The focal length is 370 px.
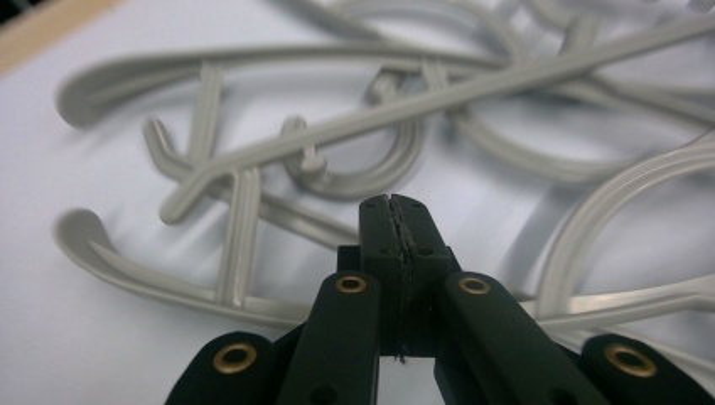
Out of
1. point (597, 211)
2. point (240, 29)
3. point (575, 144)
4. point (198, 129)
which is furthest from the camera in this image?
point (240, 29)

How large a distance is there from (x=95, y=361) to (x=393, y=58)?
0.184m

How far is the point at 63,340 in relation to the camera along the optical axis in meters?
0.139

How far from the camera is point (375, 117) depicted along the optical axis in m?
0.164

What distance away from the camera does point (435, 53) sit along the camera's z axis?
0.183 m

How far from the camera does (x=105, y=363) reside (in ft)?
0.437

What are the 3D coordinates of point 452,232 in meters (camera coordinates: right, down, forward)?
(0.038, 0.012, 0.147)

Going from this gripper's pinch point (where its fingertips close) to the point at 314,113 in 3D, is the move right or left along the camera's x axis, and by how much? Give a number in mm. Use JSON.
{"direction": "left", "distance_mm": 31}

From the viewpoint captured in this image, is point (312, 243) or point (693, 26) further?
point (693, 26)

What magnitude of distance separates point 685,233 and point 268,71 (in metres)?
0.202

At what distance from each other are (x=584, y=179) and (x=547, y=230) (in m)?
0.030

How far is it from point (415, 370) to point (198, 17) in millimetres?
238

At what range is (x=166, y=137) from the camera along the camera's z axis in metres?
0.183

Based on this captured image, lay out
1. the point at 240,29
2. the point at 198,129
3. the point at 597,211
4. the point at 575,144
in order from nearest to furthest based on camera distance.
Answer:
the point at 597,211 → the point at 575,144 → the point at 198,129 → the point at 240,29

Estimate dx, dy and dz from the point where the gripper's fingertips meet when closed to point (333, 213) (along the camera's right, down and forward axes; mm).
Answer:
(-20, -3, 42)

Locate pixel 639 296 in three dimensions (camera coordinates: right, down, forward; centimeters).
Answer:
(9.4, 3.1, 12.0)

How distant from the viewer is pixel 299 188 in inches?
6.40

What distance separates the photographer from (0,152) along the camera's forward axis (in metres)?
0.189

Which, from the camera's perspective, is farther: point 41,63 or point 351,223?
point 41,63

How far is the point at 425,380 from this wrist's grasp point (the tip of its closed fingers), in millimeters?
51

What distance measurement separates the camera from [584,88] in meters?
0.165

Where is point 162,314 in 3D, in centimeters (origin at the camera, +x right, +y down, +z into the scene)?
(-7.5, 4.3, 14.0)

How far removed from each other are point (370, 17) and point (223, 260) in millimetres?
161

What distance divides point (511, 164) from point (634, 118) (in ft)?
0.206

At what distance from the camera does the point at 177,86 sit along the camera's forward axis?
201 millimetres

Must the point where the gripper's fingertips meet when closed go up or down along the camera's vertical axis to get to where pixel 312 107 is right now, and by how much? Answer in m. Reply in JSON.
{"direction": "up", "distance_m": 0.056}

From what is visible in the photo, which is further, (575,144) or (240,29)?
(240,29)
